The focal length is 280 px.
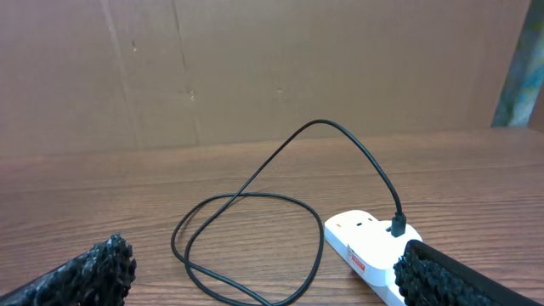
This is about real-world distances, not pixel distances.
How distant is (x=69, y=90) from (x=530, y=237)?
0.812 metres

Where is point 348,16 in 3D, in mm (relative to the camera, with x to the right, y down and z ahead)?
(147, -254, 514)

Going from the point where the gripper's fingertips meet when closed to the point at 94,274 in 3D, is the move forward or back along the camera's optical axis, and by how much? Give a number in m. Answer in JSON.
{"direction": "back", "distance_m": 0.021}

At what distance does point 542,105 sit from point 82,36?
940 mm

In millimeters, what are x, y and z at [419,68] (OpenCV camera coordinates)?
(300, -167, 549)

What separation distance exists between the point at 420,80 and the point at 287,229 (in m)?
0.428

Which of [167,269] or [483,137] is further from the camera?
[483,137]

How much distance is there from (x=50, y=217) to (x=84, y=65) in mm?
316

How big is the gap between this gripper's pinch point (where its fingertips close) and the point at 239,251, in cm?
25.3

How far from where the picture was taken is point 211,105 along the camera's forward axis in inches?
23.39

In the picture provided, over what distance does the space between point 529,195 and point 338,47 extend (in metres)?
0.380

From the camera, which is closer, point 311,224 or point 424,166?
point 311,224

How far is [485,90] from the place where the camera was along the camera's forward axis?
564 mm

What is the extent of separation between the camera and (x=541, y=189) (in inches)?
15.08

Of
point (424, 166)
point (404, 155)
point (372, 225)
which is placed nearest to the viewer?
point (372, 225)

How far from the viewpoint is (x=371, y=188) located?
423mm

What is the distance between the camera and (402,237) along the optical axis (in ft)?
0.811

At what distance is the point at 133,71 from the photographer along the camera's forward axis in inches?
22.38

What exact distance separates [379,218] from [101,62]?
594mm

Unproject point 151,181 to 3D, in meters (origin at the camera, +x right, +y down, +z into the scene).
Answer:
(-0.212, 0.053, 0.496)

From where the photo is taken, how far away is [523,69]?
54.5cm

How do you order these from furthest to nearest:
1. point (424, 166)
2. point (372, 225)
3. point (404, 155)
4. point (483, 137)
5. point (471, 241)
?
point (483, 137)
point (404, 155)
point (424, 166)
point (471, 241)
point (372, 225)

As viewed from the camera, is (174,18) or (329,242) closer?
(329,242)

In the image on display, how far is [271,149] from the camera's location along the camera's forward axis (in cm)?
57.5

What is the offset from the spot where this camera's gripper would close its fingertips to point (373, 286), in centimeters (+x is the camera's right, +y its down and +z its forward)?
(9.7, 9.1, 16.0)

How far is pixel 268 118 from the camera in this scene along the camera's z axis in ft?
1.976

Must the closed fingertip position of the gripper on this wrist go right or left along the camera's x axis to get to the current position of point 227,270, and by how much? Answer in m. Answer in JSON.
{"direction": "left", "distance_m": 0.047}
